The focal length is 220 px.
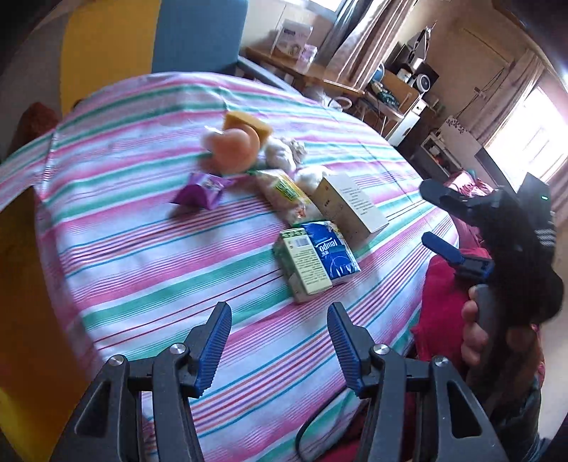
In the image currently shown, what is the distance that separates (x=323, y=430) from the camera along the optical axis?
15.6 centimetres

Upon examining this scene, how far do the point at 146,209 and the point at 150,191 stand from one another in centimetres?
2.8

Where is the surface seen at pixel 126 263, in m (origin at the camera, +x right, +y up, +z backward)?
(-0.149, -0.015, -0.175)

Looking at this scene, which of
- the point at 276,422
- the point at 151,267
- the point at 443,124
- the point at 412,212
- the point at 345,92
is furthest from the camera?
the point at 443,124

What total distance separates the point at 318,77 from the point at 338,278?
97.6 cm

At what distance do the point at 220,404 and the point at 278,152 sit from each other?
0.319 meters

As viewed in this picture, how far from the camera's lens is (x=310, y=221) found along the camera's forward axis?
0.875ft

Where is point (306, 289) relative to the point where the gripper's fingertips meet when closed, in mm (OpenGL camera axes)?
(25, -3, -66)

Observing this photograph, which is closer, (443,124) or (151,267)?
(151,267)

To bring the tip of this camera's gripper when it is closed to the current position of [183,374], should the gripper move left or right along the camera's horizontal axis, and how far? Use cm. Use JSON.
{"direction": "left", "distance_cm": 3.6}

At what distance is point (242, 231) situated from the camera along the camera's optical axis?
0.803 ft

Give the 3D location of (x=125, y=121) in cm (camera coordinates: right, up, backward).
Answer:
(-26.2, 21.7, -25.7)

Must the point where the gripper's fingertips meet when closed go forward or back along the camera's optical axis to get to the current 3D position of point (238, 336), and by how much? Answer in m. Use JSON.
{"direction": "forward", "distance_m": 0.051}

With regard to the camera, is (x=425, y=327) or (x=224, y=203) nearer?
(x=425, y=327)

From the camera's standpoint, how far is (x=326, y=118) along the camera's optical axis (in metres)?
0.511

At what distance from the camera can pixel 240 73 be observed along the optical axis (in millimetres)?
714

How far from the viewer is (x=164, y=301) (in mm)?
173

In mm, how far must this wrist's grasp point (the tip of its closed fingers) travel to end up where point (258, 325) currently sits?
75

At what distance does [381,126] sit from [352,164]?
5.570 feet

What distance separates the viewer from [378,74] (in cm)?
129.7

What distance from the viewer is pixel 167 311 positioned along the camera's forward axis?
0.170 m

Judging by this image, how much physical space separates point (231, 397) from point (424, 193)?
225mm

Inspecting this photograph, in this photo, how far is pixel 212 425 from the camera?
0.426ft

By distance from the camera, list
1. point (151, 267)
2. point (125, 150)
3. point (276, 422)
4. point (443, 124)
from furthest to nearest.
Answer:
1. point (443, 124)
2. point (125, 150)
3. point (151, 267)
4. point (276, 422)

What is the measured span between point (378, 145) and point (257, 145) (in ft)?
1.546

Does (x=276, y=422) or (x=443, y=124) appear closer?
(x=276, y=422)

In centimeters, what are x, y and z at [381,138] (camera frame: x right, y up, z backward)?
(34.9, 37.5, -61.7)
